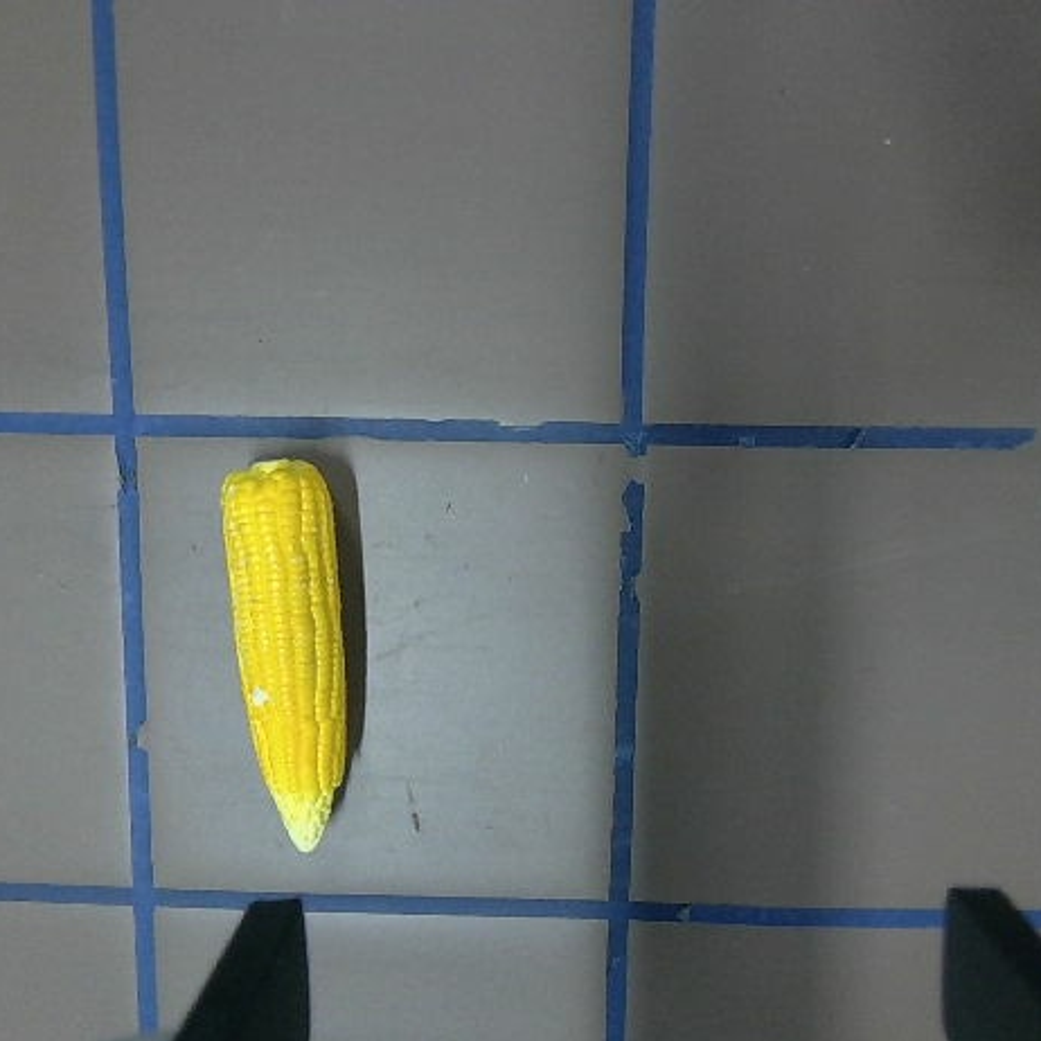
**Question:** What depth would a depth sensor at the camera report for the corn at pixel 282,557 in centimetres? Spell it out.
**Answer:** Forty-six centimetres.

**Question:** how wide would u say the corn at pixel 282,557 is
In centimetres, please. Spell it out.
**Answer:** Five centimetres.

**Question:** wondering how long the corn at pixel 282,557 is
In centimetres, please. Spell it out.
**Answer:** Eighteen centimetres.

